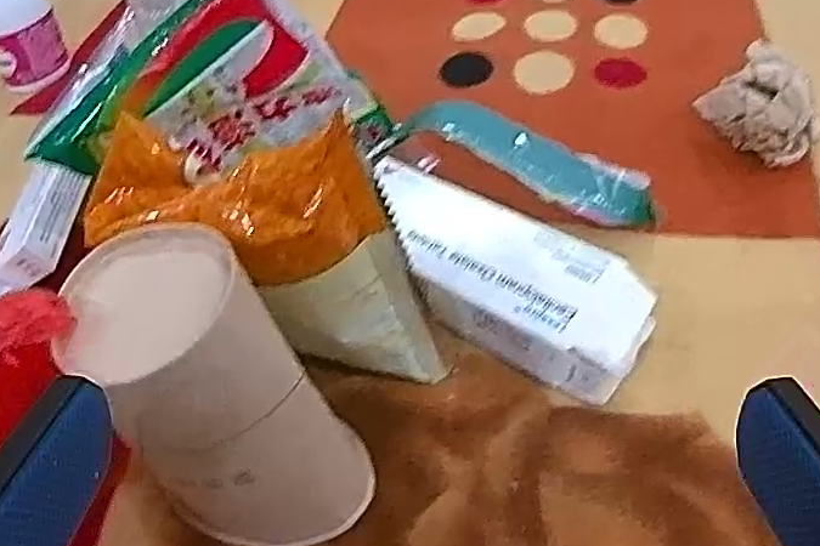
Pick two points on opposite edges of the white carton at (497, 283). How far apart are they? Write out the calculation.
Real size: about 5.0 cm
Edges: (470, 341), (529, 217)
Apparent size = sqrt((529 - 470)^2 + (341 - 217)^2) = 137 px
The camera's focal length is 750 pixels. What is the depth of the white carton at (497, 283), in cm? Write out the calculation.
Depth = focal length * real size / apparent size = 750 * 5.0 / 137 = 27.4 cm
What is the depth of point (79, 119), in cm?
23.4
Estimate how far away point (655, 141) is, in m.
0.333
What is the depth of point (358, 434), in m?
0.241
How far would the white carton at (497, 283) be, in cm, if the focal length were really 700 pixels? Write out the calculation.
Depth = focal length * real size / apparent size = 700 * 5.0 / 137 = 25.5 cm
